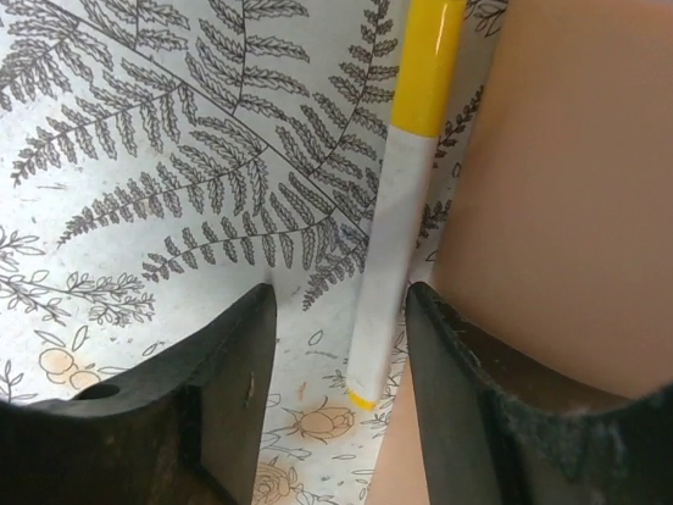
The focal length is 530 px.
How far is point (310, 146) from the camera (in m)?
0.131
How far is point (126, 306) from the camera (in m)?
0.143
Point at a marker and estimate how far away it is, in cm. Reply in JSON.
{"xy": [429, 42], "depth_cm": 11.5}
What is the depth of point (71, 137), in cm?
11.8
